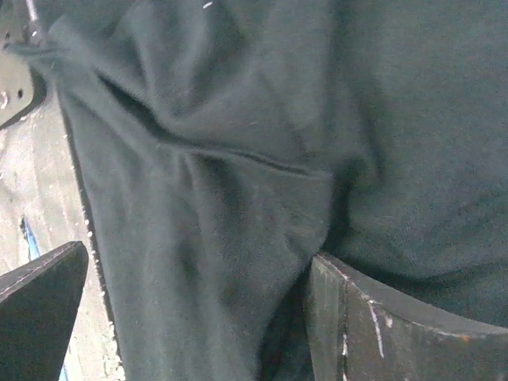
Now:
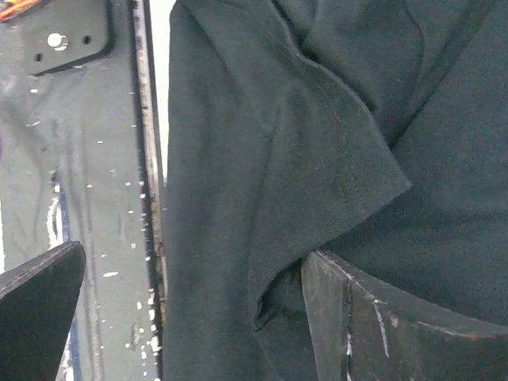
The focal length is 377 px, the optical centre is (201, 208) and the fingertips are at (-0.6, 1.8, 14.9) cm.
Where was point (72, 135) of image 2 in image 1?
[29, 183]
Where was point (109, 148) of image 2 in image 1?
[58, 191]
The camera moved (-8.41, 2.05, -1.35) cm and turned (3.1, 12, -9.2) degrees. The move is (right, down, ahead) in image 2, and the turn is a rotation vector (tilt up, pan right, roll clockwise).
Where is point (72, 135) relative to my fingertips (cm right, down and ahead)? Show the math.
Same point in image 1: (29, 183)
Lens distortion: small
Without the rotation = (29, 183) rotated by (-3.1, -12, 9.2) degrees = (-71, 164)
Disparity in x = -71 − 72 = -143 px
Pixels from centre = -71 − 201 = -272 px
Depth = (focal length × move right − pixels from centre × move ahead) / disparity = (377 × (-8.41) − (-272) × (-1.35)) / (-143) = (-3170.57 − 367.2) / (-143) = -3537.77 / (-143) = 24.7 cm
Right of the camera = (x − centre x) × depth / focal length = (72 − 201) × 24.7 / 377 = -8.5 cm
Down from the camera = (y − centre y) × depth / focal length = (135 − 208) × 24.7 / 377 = -4.8 cm
From the fingertips = (right, down, depth) − fingertips = (-8.5, -4.8, 24.7) − (-0.6, 1.8, 14.9) = (-7.9, -6.6, 9.8) cm
If I closed now, would that point be between the fingertips? no
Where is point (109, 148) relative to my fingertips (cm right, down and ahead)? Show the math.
Same point in image 1: (58, 191)
Lens distortion: small
Without the rotation = (58, 191) rotated by (-3.1, -12, 9.2) degrees = (-37, 179)
Disparity in x = -37 − 109 = -146 px
Pixels from centre = -37 − 201 = -238 px
Depth = (focal length × move right − pixels from centre × move ahead) / disparity = (377 × (-8.41) − (-238) × (-1.35)) / (-146) = (-3170.57 − 321.3) / (-146) = -3491.87 / (-146) = 23.9 cm
Right of the camera = (x − centre x) × depth / focal length = (109 − 201) × 23.9 / 377 = -5.8 cm
Down from the camera = (y − centre y) × depth / focal length = (148 − 208) × 23.9 / 377 = -3.8 cm
From the fingertips = (right, down, depth) − fingertips = (-5.8, -3.8, 23.9) − (-0.6, 1.8, 14.9) = (-5.2, -5.6, 9.0) cm
If I closed now, would that point be between the fingertips? no
